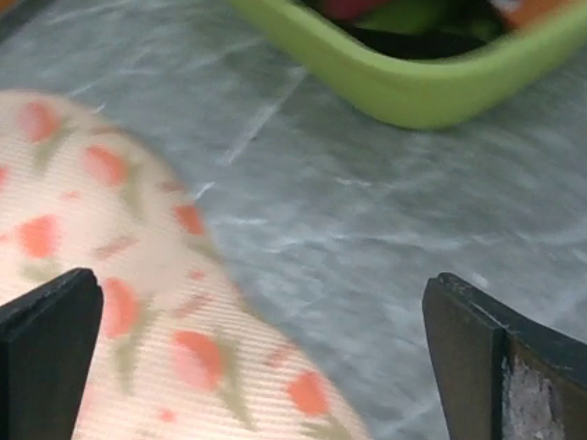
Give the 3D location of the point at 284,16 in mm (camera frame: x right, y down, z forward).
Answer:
(-5, -109, 322)

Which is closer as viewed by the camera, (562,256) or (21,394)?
(21,394)

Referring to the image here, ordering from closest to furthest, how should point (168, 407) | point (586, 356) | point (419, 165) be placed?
point (586, 356)
point (168, 407)
point (419, 165)

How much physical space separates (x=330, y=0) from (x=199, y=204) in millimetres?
143

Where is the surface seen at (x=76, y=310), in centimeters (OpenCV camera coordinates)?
(-4.7, 2.0, 13.0)

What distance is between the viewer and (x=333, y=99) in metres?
0.381

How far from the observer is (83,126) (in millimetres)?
331

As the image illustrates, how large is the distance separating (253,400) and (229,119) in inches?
7.28

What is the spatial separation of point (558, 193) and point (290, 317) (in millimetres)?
163

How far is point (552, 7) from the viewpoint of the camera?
35.4 cm

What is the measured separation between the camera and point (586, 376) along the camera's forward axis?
0.080m

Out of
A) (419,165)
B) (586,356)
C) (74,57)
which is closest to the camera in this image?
(586,356)

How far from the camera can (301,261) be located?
330 mm

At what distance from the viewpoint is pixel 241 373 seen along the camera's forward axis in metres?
0.271

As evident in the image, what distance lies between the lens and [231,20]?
424 millimetres

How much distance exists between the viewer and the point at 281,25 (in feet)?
1.123

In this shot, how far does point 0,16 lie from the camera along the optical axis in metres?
0.452

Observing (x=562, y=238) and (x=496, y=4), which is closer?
(x=562, y=238)

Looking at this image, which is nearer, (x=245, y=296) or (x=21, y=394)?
(x=21, y=394)

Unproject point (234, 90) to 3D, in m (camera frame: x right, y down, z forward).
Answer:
(-0.039, -0.085, 0.394)

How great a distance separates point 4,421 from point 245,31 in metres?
0.359

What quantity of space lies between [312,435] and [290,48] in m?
0.231

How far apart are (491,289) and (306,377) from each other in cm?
11.0
